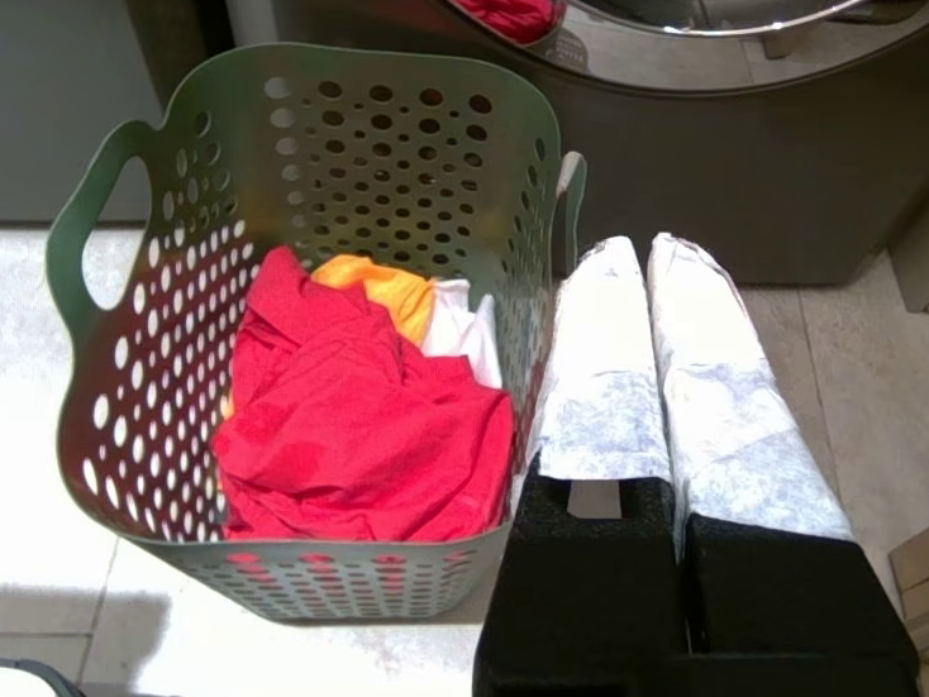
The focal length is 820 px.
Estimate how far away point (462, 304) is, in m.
0.807
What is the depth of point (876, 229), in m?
0.848
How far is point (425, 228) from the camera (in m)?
0.764
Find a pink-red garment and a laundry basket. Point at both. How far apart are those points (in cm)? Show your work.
Pink-red garment: pixel (362, 445), depth: about 60.8 cm
Laundry basket: pixel (328, 151), depth: about 68.7 cm
Gap across the image: about 23.9 cm
Depth gap = 68.7 - 60.8 = 7.9 cm
Distance = sqrt(gap across the image^2 + depth gap^2) = sqrt(23.9^2 + 7.9^2) = 25.2 cm
